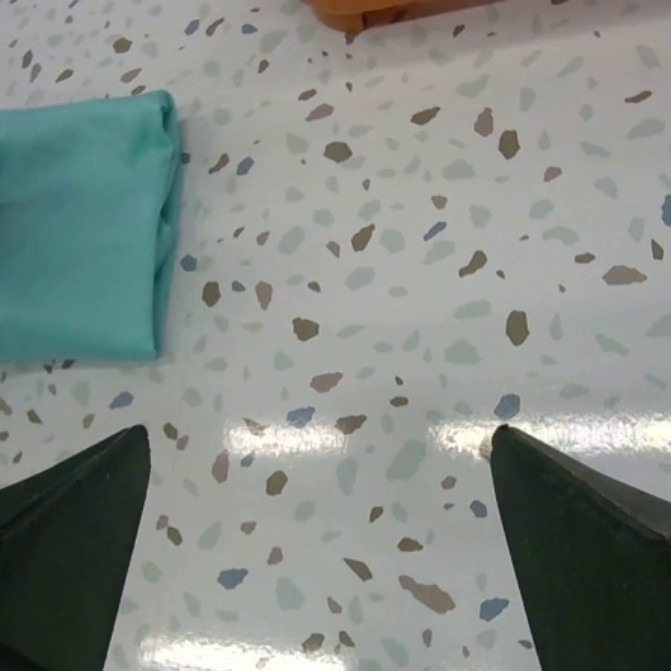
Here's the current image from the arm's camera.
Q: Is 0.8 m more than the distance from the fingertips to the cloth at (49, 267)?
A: Yes
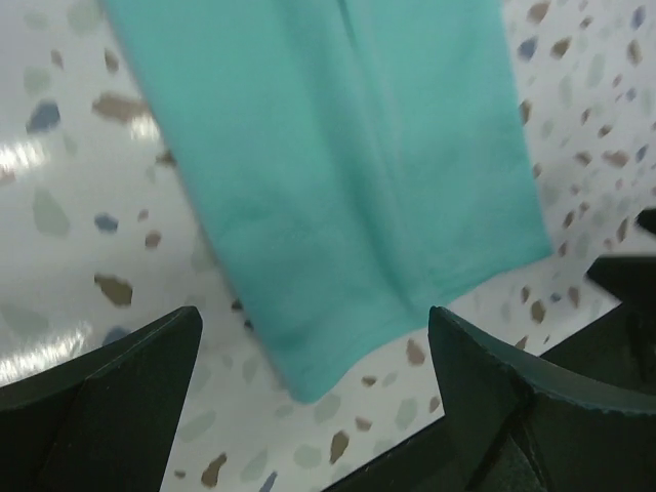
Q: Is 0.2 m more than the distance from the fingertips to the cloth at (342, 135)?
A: Yes
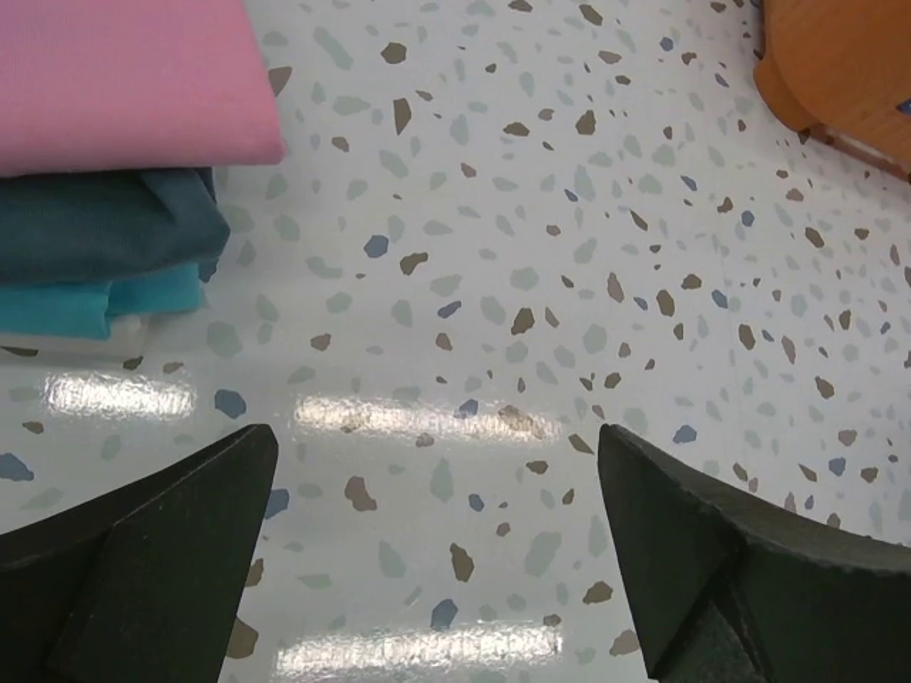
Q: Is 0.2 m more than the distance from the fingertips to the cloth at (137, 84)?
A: Yes
